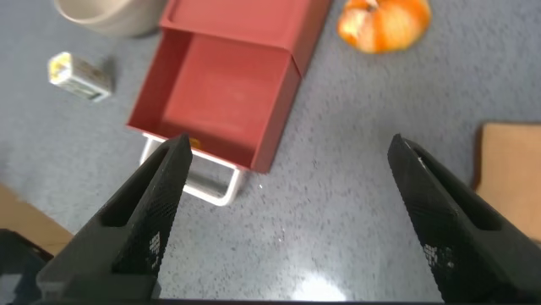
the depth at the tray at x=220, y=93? 403 mm
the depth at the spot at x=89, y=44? 522 mm
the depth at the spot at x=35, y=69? 558 mm
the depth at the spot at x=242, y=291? 344 mm
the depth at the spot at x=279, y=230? 344 mm
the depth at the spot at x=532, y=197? 257 mm
